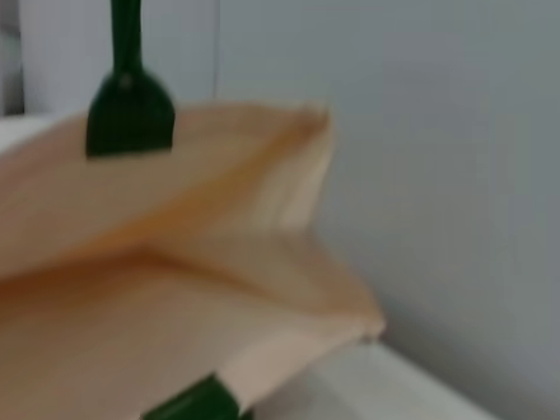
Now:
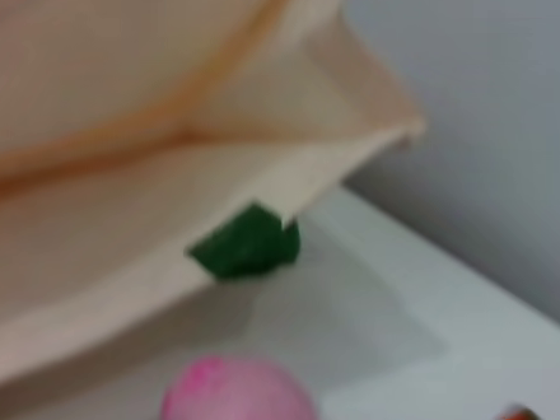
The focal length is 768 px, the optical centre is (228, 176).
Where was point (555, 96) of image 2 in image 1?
[485, 220]
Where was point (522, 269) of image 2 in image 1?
[462, 385]
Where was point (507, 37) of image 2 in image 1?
[440, 164]
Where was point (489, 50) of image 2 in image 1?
[424, 175]
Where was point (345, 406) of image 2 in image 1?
out of view
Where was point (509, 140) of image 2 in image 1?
[446, 260]
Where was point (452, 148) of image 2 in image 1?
[394, 266]
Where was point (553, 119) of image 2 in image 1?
[484, 241]
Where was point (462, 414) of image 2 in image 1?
out of view
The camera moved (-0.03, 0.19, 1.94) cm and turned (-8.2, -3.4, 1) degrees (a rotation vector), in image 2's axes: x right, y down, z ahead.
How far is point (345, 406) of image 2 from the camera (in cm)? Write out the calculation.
In image 1: out of view, so can't triangulate
Estimated depth ≈ 34.7 cm
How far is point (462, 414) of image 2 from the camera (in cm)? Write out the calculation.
In image 1: out of view, so can't triangulate
Estimated depth ≈ 34.4 cm
